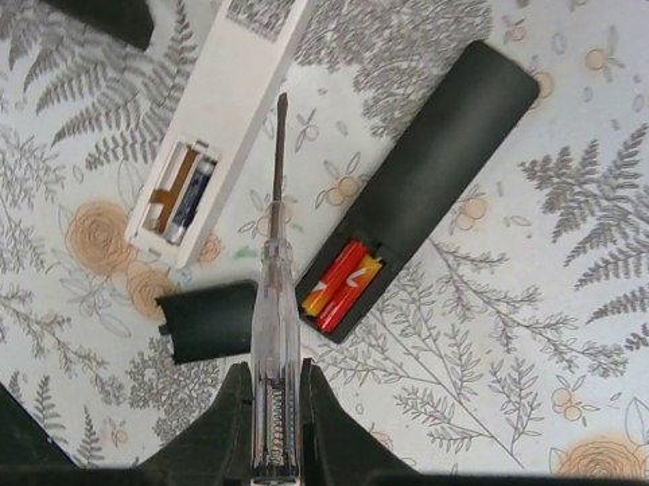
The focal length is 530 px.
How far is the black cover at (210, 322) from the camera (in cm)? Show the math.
True size ~ 3.7 cm
Opposite edges: (205, 290), (216, 357)
Apparent size = sqrt((216 - 205)**2 + (357 - 290)**2) = 68 px
Distance from the camera = focal length * true size / apparent size = 530 * 3.7 / 68 = 28.8 cm
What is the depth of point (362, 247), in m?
0.25
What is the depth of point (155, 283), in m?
0.29
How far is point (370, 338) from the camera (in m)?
0.27
